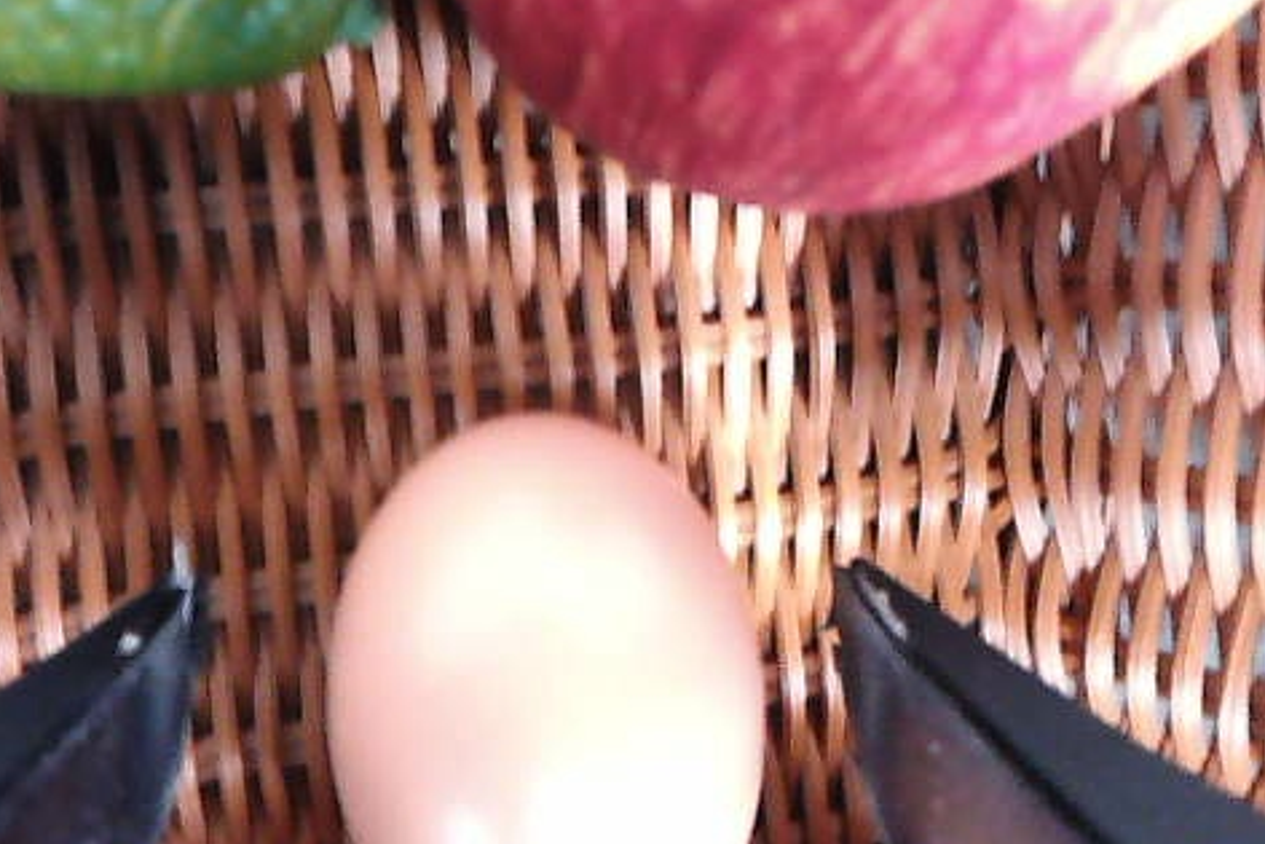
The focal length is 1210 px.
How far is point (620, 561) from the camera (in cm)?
10.9
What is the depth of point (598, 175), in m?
0.139
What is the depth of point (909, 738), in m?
0.104
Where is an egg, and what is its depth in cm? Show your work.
Location: (548, 692)
Endpoints: (330, 684), (762, 684)
Apparent size = 762 - 330 = 432 px
Physical size ~ 4.1 cm
Distance = focal length * physical size / apparent size = 1210 * 4.1 / 432 = 11.5 cm
